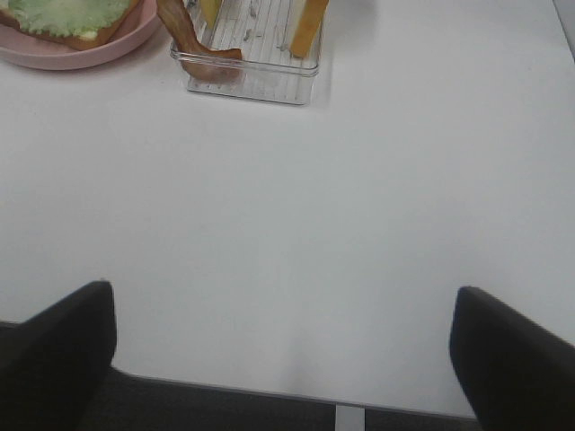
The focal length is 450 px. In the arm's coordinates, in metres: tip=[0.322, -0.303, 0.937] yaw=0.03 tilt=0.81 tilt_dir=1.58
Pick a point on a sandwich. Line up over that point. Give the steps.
Sandwich: pixel (83, 24)
Where the gripper would land: (275, 374)
Error right in the picture: about -0.183 m
Error up in the picture: about 0.311 m
Picture right, in the arm's axes = (cos(yaw), sin(yaw)) = (cos(0.03), sin(0.03)) = (1.000, 0.030)
Picture up, in the arm's axes = (-sin(yaw), cos(yaw)) = (-0.030, 1.000)
Move = error right * picture right + error up * picture up = -0.183 * (1.000, 0.030) + 0.311 * (-0.030, 1.000) = (-0.192, 0.306) m
Goal = tip + move = (0.322, -0.303) + (-0.192, 0.306) = (0.130, 0.003) m
Distance to move = sqrt((-0.192)^2 + 0.306^2) = 0.361 m
Lined up already (within 0.02 m)? 0.361 >= 0.02, so no
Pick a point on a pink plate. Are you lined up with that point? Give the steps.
Pink plate: pixel (22, 49)
Where the gripper would land: (275, 374)
Error right in the picture: about -0.243 m
Error up in the picture: about 0.294 m
Picture right, in the arm's axes = (cos(yaw), sin(yaw)) = (cos(0.03), sin(0.03)) = (1.000, 0.030)
Picture up, in the arm's axes = (-sin(yaw), cos(yaw)) = (-0.030, 1.000)
Move = error right * picture right + error up * picture up = -0.243 * (1.000, 0.030) + 0.294 * (-0.030, 1.000) = (-0.252, 0.287) m
Goal = tip + move = (0.322, -0.303) + (-0.252, 0.287) = (0.070, -0.016) m
Distance to move = sqrt((-0.252)^2 + 0.287^2) = 0.382 m
Lined up (within 0.02 m)? 0.382 >= 0.02, so no
